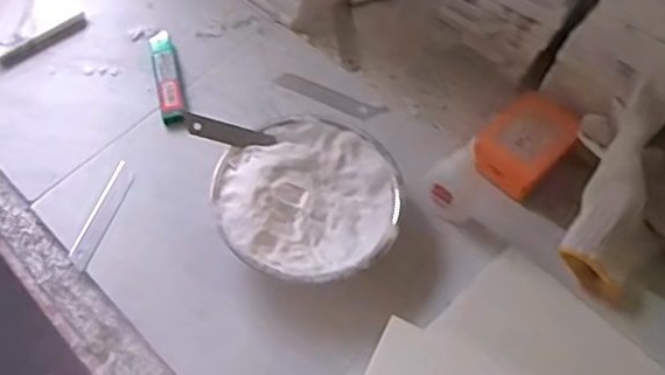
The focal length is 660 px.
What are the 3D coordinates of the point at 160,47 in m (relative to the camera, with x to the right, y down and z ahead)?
(-0.176, -0.143, 0.647)

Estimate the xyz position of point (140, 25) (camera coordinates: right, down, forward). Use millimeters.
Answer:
(-202, -170, 660)

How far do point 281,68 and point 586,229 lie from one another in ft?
1.01

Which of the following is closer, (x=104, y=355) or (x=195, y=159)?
(x=104, y=355)

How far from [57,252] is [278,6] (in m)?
0.33

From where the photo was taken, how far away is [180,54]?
2.126ft

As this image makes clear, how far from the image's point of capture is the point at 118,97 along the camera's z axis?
24.16 inches

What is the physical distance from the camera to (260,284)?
53.9 centimetres

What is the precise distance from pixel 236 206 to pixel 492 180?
0.724 feet

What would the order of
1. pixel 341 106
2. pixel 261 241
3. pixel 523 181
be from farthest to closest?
pixel 341 106 > pixel 523 181 > pixel 261 241

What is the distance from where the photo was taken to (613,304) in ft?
1.77

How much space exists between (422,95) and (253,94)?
0.17 metres

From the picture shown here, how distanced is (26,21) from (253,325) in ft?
1.31

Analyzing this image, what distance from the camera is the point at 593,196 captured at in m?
0.54

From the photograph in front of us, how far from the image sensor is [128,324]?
512 mm

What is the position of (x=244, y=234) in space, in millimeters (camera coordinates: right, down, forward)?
(-69, 36, 504)

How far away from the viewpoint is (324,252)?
0.51m

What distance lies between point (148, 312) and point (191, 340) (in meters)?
0.04

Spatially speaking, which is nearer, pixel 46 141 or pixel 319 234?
pixel 319 234

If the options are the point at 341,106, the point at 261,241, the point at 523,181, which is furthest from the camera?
the point at 341,106

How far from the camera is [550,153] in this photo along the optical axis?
0.58 metres

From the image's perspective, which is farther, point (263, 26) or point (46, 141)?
point (263, 26)

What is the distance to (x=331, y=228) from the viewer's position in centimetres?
52.9
